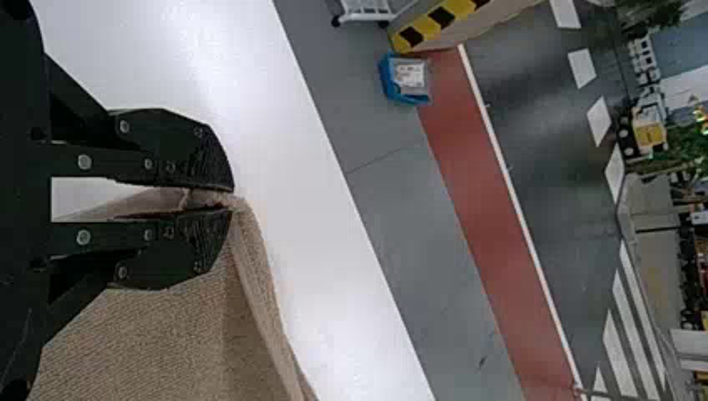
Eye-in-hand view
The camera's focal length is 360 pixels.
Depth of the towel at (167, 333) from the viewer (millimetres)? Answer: about 231 millimetres
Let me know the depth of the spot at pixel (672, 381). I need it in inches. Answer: about 215.1 inches
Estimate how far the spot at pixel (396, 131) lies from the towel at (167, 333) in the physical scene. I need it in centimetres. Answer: about 170.2 centimetres
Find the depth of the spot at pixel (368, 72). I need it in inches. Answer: about 69.5 inches
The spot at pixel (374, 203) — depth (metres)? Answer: about 1.615 metres
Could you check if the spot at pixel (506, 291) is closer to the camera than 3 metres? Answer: yes
